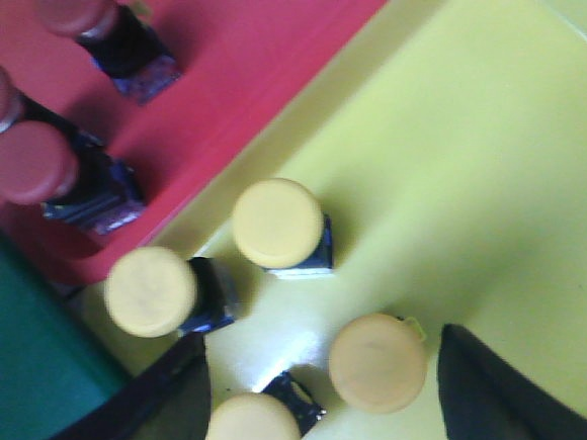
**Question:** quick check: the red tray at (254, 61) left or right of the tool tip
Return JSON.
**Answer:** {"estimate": "left"}

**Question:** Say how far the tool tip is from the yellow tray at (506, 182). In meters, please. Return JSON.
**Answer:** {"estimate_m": 0.19}

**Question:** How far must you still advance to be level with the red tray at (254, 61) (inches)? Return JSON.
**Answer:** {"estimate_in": 9}

